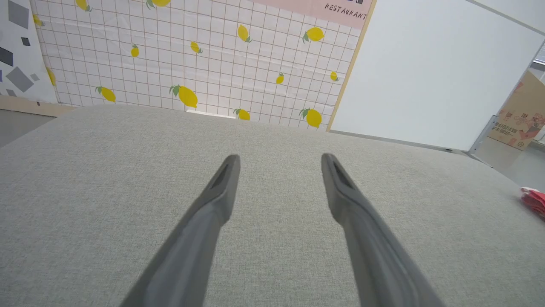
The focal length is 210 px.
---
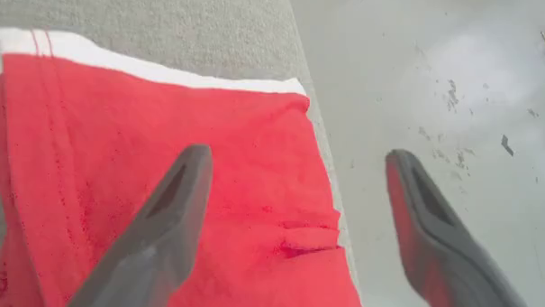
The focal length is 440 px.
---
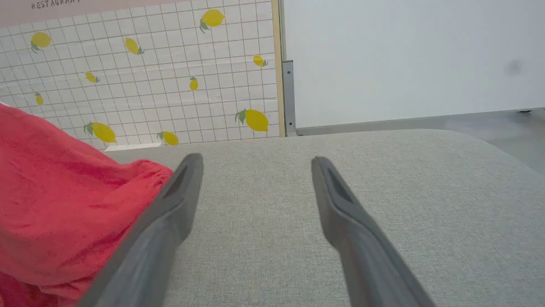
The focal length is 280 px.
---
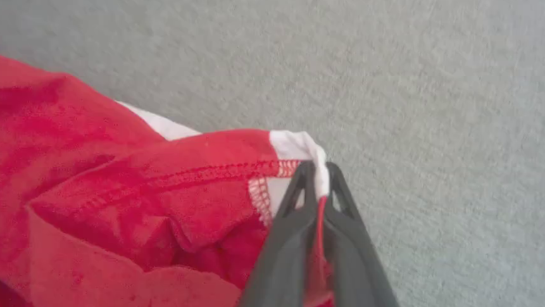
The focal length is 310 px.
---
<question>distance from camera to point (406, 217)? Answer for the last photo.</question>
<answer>~0.145 m</answer>
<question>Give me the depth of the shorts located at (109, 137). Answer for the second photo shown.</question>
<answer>~0.163 m</answer>
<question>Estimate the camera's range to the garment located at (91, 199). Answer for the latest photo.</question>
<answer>~0.121 m</answer>
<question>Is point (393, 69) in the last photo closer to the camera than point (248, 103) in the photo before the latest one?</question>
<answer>yes</answer>
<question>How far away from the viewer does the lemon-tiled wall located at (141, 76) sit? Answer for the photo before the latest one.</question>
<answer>~0.885 m</answer>
